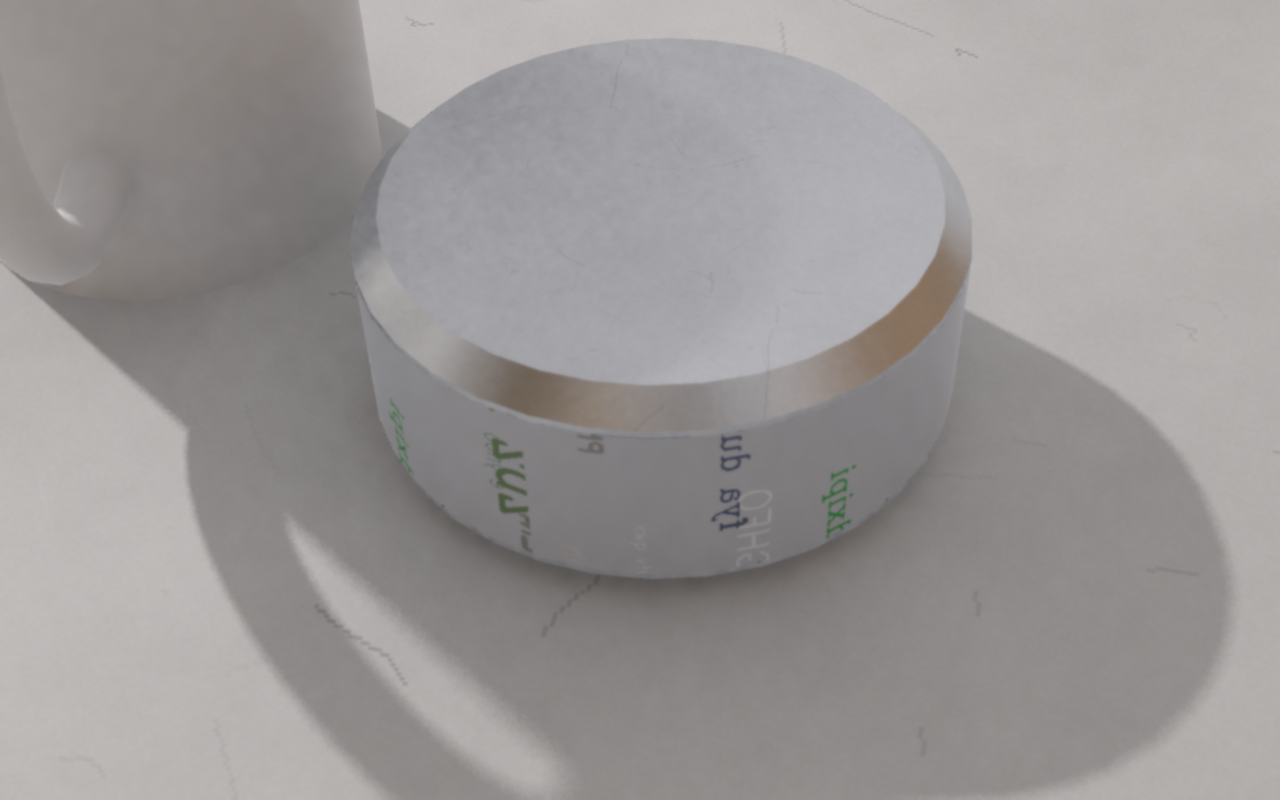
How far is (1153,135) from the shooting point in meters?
0.299

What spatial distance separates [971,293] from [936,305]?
0.053 metres

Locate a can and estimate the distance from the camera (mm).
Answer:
[662,305], 216 mm

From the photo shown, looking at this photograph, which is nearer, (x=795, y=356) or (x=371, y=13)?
(x=795, y=356)

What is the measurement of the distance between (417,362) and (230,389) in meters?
0.054

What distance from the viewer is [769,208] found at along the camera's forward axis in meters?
0.229

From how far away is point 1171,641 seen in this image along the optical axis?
0.720 feet

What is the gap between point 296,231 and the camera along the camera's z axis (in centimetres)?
27.6

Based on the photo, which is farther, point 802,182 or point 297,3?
point 297,3

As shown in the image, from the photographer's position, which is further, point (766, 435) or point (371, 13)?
point (371, 13)

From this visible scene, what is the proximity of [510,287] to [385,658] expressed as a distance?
0.165ft

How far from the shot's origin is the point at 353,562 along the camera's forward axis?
0.762 feet

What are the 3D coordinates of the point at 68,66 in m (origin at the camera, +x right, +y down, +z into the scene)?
(-0.081, -0.047, 0.243)

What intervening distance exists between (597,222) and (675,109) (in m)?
0.028

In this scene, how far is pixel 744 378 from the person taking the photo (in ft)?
0.675

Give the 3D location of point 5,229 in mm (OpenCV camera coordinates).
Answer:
(-81, -22, 219)

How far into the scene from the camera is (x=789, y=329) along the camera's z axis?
212 millimetres

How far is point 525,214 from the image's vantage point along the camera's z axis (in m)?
0.230
